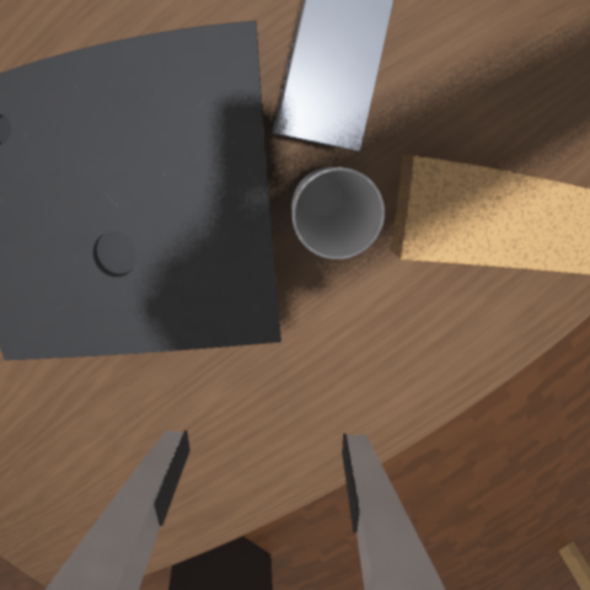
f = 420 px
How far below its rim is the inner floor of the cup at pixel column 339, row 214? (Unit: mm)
Approx. 70 millimetres
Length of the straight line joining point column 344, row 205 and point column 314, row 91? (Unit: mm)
Approx. 111 millimetres
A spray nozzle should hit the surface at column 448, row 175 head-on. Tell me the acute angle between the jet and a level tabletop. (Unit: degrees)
Approx. 90 degrees
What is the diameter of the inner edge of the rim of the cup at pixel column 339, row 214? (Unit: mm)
Approx. 48 millimetres
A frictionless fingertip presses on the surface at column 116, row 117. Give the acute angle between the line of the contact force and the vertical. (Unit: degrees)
Approx. 0 degrees
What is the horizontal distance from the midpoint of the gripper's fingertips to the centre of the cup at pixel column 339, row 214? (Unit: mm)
Approx. 60 millimetres
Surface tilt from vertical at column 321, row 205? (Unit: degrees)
Approx. 90 degrees
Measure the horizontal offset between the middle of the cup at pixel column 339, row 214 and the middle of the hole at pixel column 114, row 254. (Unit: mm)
Approx. 134 millimetres
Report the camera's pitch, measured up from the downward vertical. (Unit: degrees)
Approx. 22 degrees
